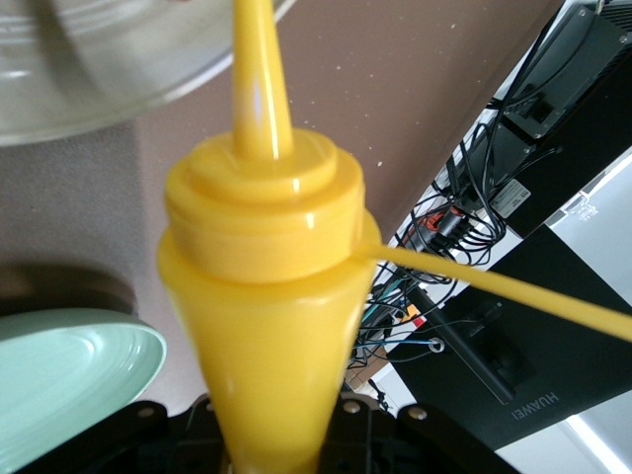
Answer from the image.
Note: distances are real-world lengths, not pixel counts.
(1) How far is point (83, 415) to point (457, 367)?
Solution: 71.5 centimeters
(2) What is the distance between the bottle @ (262, 295) and the beige plate @ (98, 68), measured point to point?
Solution: 9.3 centimeters
(3) does point (411, 230) sit closer to the lens than the bottle @ (262, 295) does
(yes/no)
Solution: no
(4) How far away from the viewer does the beige plate @ (98, 68) sit?
Solution: 11.5 centimeters
(5) Determine whether point (83, 415) is positioned at a distance of less than 16 centimeters from the camera. (yes/no)
Solution: no
